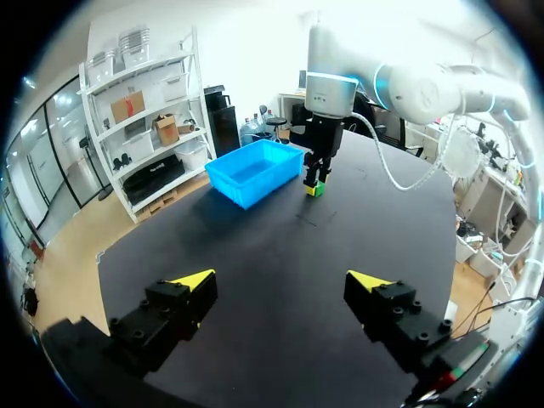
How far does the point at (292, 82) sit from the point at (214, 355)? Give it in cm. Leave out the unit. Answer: 340.1
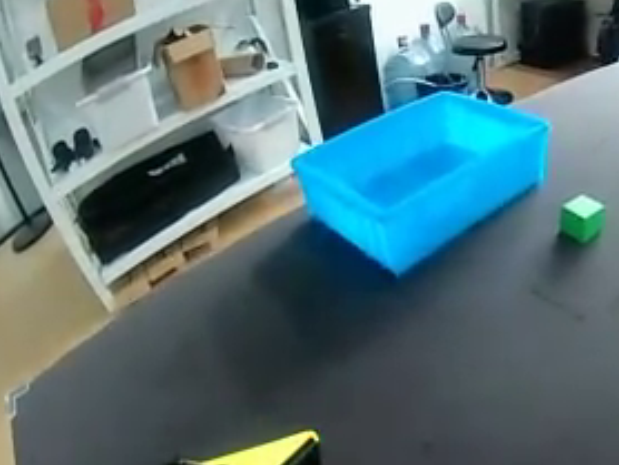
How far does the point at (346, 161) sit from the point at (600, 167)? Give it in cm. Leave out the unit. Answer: 29.5
